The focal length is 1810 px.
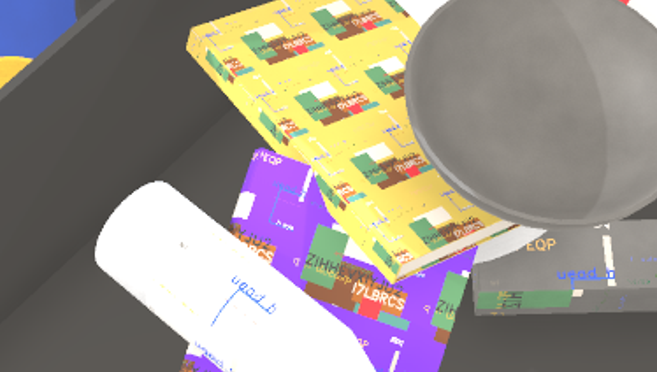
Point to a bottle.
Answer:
(267, 334)

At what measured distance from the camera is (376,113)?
41.24 inches

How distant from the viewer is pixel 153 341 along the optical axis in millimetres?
1157

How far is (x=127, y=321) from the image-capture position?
3.817 ft

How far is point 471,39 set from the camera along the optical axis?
105.6 cm

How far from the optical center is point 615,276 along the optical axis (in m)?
1.14

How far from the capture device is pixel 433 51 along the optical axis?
3.402ft

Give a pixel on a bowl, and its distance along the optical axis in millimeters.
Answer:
(548, 102), 1062 millimeters

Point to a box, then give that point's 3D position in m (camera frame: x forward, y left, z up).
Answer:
(640,269), at (1.144, -0.196, -0.052)
